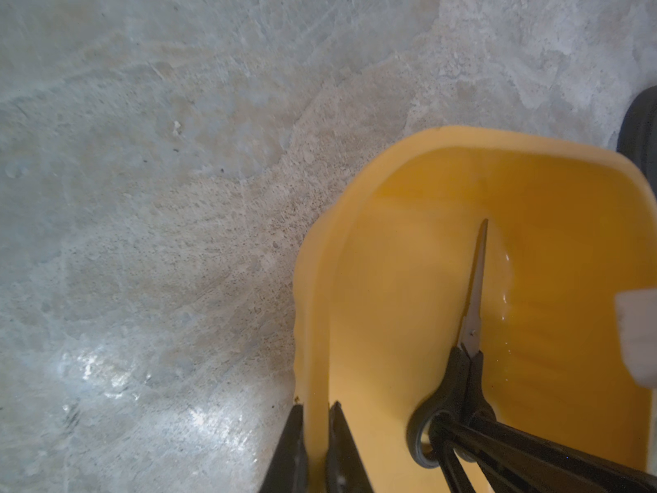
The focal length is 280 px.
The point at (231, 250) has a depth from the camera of 11.9cm.
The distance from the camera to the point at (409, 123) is 15.0cm.
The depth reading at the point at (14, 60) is 9.3cm.
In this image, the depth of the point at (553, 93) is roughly 18.8cm.
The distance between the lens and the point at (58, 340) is 9.8cm.
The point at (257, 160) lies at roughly 12.2cm from the camera.
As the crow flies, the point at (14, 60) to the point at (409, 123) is 16.0cm.
